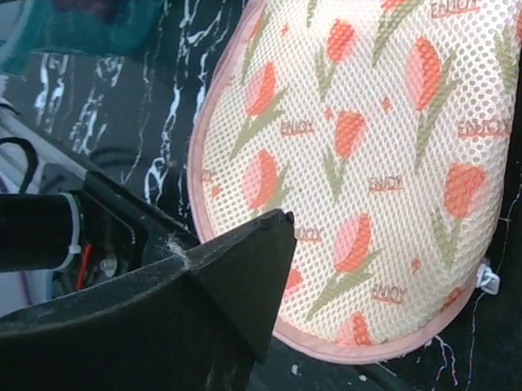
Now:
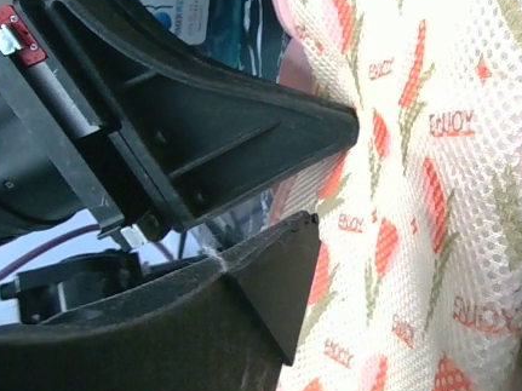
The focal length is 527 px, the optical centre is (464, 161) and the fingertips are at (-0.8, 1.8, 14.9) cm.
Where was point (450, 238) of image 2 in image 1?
[446, 88]
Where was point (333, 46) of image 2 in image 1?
out of view
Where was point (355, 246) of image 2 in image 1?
[307, 143]
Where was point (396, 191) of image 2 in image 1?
[359, 83]
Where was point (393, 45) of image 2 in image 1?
out of view
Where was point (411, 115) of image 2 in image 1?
[403, 10]
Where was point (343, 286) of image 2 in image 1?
[296, 181]
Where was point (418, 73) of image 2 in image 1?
out of view
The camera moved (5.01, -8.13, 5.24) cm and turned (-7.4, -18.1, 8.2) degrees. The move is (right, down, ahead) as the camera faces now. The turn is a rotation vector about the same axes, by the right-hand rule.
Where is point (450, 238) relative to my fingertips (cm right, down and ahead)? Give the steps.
In image 1: (446, 88)
Lens distortion: small
Without the rotation = (446, 88) rotated by (7.4, 18.1, -8.2) degrees = (602, 4)
Parallax in y = 4 - 238 = -234 px
Pixels from centre = 4 - 161 = -157 px
Depth = (focal length * move down - pixels from centre * move ahead) / parallax = (527 * (-8.13) - (-157) * 5.24) / (-234) = (-4284.51 - (-822.68)) / (-234) = -3461.83 / (-234) = 14.8 cm
Right of the camera = (x - centre x) * depth / focal length = (450 - 464) * 14.8 / 527 = -0.4 cm
Down from the camera = (y - centre y) * depth / focal length = (238 - 161) * 14.8 / 527 = 2.2 cm
From the fingertips = (right, down, depth) - fingertips = (-0.4, 2.2, 14.8) - (-0.8, 1.8, 14.9) = (0.4, 0.4, -0.1) cm
Between the fingers? yes
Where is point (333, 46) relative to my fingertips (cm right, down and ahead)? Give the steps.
In image 1: out of view, so can't triangulate
Depth by eye ≈ 22.2 cm
Right of the camera = (x - centre x) * depth / focal length = (333 - 464) * 22.2 / 527 = -5.5 cm
Down from the camera = (y - centre y) * depth / focal length = (46 - 161) * 22.2 / 527 = -4.8 cm
From the fingertips = (right, down, depth) - fingertips = (-5.5, -4.8, 22.2) - (-0.8, 1.8, 14.9) = (-4.7, -6.6, 7.3) cm
Between the fingers? no
